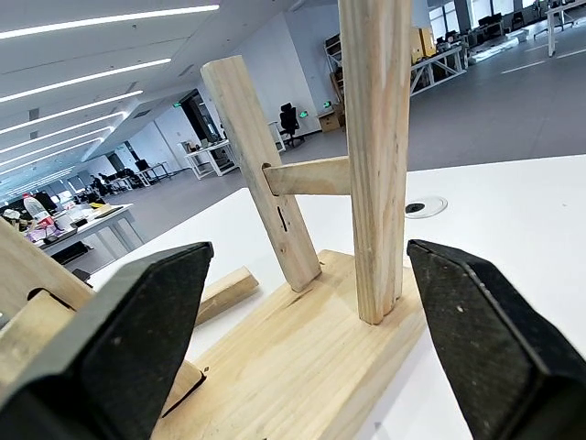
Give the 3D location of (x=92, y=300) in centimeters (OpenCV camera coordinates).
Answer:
(-4.6, 1.4, 6.0)

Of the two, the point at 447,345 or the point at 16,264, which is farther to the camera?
the point at 16,264

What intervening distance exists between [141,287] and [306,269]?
0.681 feet

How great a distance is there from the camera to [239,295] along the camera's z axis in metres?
0.341

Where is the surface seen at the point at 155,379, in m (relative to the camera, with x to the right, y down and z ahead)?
(-0.036, 0.035, 0.067)

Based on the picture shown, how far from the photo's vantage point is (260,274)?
0.380 metres

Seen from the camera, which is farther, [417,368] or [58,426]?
[417,368]

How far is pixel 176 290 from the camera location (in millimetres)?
77

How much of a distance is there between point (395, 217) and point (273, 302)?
0.156m

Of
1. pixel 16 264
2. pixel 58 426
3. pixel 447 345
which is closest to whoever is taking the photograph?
pixel 58 426

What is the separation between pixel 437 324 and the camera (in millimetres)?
80

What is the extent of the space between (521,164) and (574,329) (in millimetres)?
257

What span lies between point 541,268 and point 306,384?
0.196 m

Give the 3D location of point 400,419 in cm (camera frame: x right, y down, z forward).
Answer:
(5.6, 10.8, 16.2)

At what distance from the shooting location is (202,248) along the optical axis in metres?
0.093

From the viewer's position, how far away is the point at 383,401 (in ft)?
0.572

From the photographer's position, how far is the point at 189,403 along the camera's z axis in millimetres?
200

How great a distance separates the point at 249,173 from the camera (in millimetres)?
225

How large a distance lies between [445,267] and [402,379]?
0.139m

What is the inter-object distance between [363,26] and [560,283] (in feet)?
0.702

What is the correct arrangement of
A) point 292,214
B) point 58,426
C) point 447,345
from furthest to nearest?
1. point 292,214
2. point 447,345
3. point 58,426

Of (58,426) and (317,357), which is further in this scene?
(317,357)

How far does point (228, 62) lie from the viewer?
20.1cm
